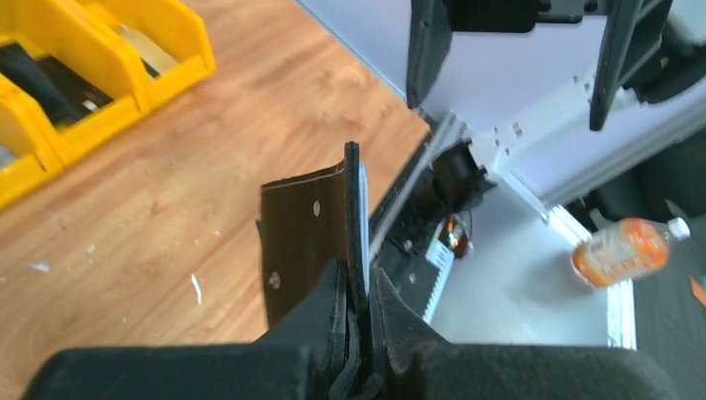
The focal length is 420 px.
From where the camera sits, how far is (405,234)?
640mm

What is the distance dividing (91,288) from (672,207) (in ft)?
7.74

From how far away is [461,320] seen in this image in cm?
61.7

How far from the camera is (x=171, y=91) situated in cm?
51.5

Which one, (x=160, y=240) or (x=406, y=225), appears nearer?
(x=160, y=240)

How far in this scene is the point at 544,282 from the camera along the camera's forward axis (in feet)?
2.55

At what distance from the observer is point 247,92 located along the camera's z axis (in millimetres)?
626

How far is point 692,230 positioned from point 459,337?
456.1 centimetres

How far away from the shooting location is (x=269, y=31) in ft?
2.37

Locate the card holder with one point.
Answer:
(305, 234)

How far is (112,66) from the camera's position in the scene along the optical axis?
461 mm

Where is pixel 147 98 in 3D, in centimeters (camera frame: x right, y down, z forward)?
(-23.0, -11.4, 48.1)

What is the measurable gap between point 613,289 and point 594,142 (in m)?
0.34

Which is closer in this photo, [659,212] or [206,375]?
[206,375]

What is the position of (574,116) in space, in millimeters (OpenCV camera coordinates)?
(265, -99, 499)

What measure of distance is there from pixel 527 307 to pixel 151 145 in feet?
2.07

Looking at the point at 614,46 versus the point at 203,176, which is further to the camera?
the point at 203,176

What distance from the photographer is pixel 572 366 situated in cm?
3.2
